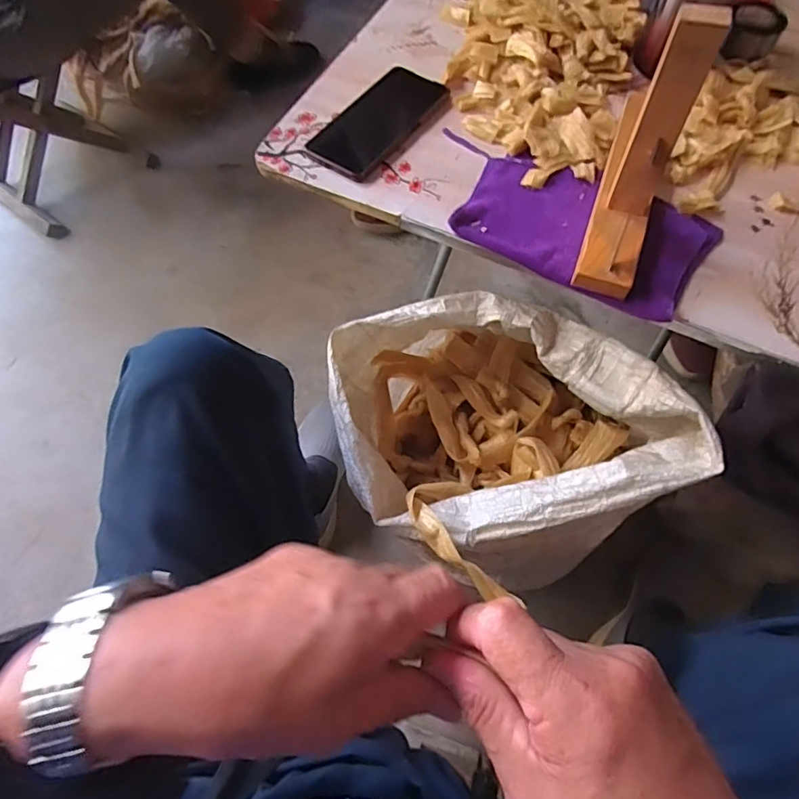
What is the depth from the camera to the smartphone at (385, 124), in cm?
55.6
